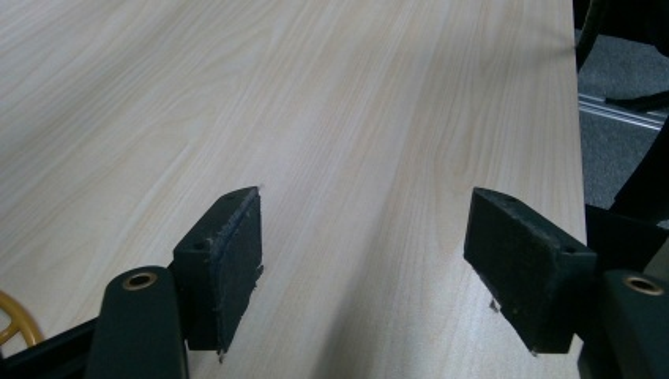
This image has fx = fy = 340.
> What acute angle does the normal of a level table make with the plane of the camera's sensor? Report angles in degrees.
56°
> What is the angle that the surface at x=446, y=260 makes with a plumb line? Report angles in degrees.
90°
